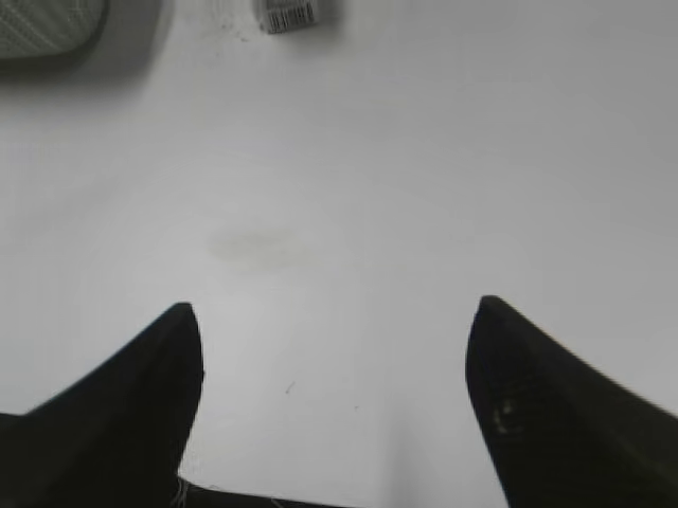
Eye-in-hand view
> Check whether the distance from the camera to the point at (527, 403) exceeds 50 mm. Write 1 for yes and 0 for no.
1
> How far does the point at (426, 88) lie from the point of view of this shot?
Roughly 358 mm.
> Report the depth value at the basket at pixel (49, 26).
Roughly 337 mm.
> From the camera, how far is the point at (192, 289)?
Roughly 317 mm.
> Distance of the point at (527, 403) relative to the basket at pixel (49, 26)?
Roughly 367 mm.
